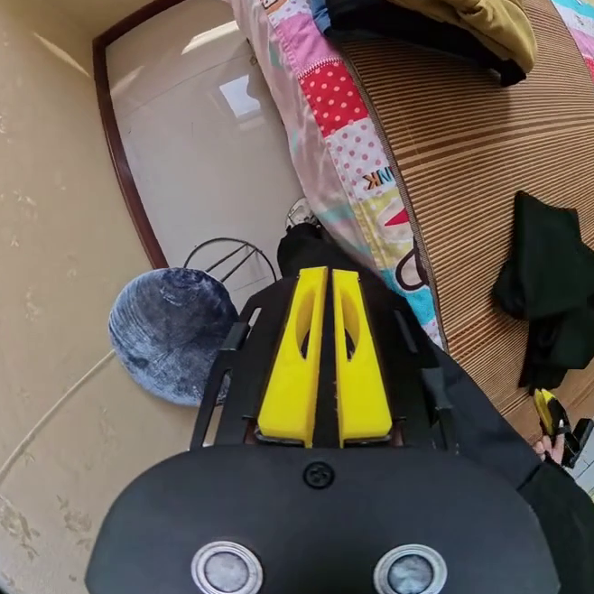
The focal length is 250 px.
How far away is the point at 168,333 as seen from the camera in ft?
1.911

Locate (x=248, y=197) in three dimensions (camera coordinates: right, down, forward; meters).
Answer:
(-0.213, -0.418, 1.017)

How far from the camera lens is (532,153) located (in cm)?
33.6

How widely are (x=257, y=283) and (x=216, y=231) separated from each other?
294 mm

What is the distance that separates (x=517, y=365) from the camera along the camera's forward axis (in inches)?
19.64

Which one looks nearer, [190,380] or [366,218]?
[366,218]

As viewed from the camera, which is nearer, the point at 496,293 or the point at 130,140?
the point at 496,293

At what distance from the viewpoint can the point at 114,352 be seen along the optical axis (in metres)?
0.632

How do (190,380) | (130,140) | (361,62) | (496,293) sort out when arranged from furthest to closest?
(130,140) → (190,380) → (496,293) → (361,62)

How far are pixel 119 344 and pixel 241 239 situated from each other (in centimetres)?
65.3

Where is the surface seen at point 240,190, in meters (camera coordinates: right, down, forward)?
(-0.249, -0.445, 1.009)

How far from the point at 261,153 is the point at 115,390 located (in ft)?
3.312

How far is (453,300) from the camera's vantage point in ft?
1.408

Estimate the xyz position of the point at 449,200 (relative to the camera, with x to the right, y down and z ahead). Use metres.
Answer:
(0.266, -0.169, 0.372)

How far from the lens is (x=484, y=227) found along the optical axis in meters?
0.387

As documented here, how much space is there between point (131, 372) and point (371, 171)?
765mm

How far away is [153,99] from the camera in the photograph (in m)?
0.866

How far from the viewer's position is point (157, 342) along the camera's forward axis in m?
0.591

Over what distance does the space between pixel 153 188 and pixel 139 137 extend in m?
0.270

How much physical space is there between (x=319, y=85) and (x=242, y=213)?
75.9cm

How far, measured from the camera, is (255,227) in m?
1.055

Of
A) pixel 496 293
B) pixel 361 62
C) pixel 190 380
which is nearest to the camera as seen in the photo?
pixel 361 62

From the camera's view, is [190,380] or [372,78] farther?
[190,380]
